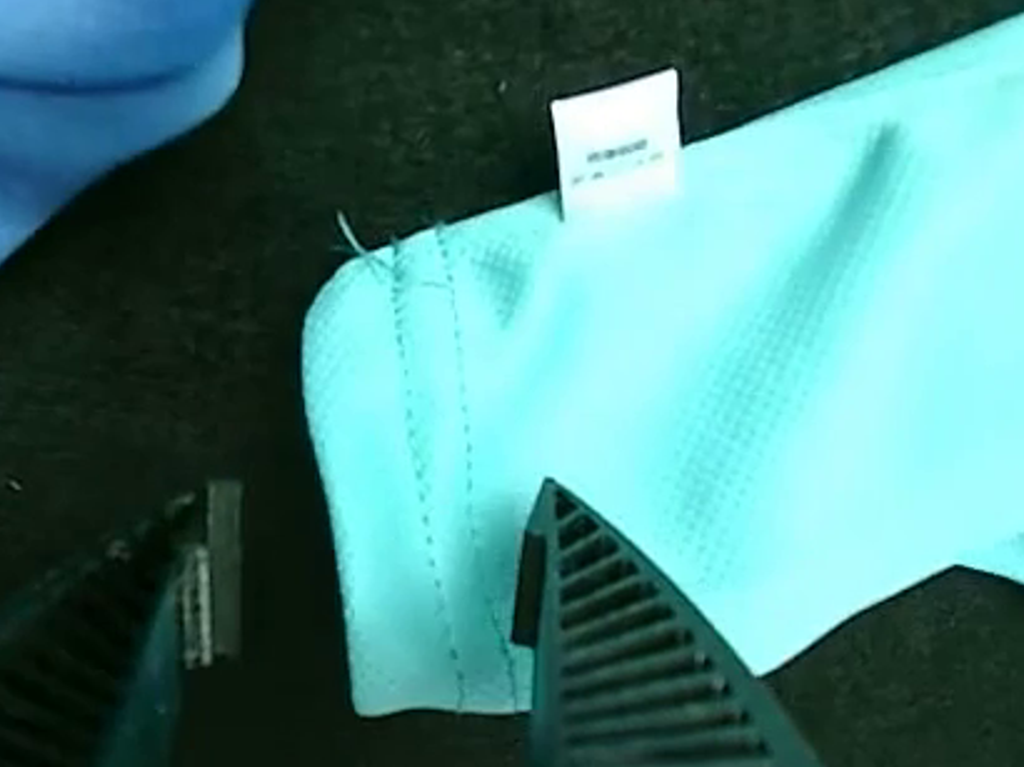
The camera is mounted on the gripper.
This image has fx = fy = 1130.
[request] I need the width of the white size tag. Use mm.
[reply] 17mm.
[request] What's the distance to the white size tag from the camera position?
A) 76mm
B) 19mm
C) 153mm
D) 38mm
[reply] C
